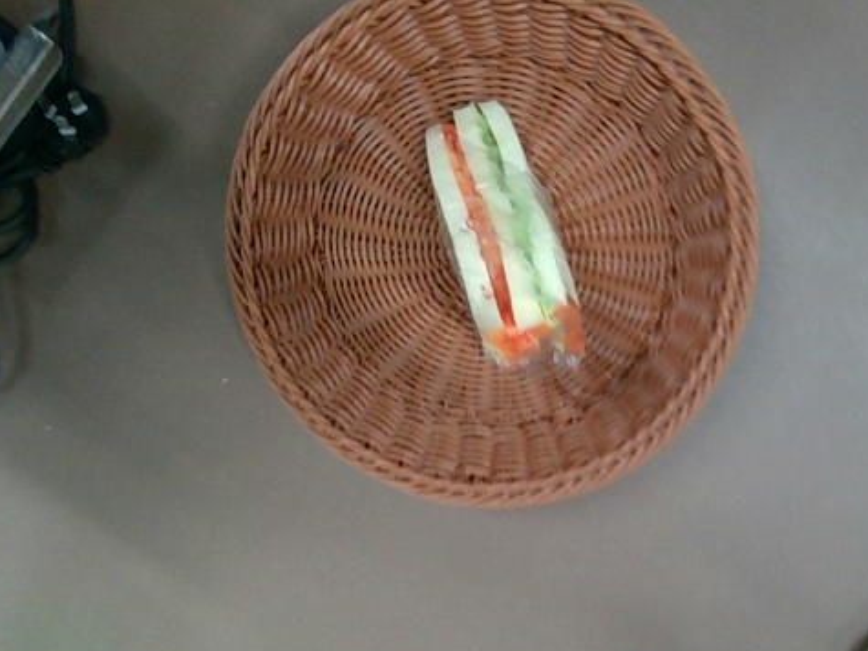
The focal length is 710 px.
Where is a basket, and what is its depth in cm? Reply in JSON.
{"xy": [349, 399], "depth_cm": 43.5}
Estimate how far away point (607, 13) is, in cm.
35.1
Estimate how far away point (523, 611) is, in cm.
50.5
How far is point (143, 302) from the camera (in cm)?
46.3
